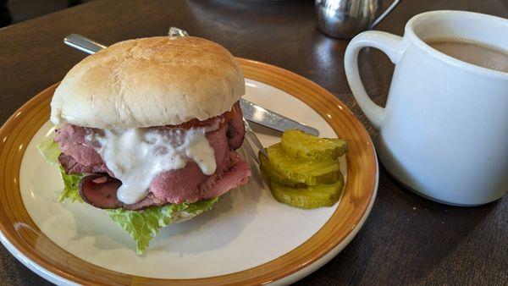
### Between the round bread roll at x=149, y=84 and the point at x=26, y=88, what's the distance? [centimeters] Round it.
18 centimeters.

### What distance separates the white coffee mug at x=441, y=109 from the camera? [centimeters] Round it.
36 centimeters.

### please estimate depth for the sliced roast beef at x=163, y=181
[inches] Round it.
14 inches.

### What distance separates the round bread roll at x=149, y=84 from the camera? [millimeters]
342 millimeters.

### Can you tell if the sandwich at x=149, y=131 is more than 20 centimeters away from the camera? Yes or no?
Yes.

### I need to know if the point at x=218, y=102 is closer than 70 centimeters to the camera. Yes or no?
Yes.

